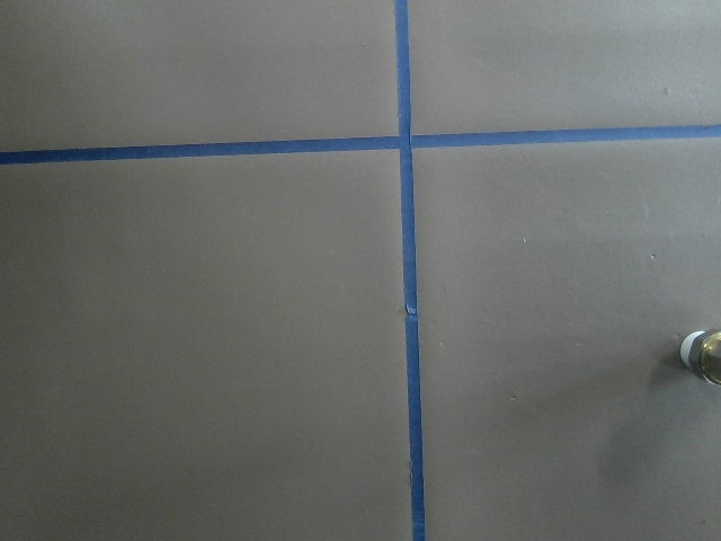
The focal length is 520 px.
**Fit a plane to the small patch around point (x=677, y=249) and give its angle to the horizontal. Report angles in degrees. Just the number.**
0

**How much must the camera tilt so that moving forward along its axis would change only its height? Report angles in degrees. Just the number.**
2

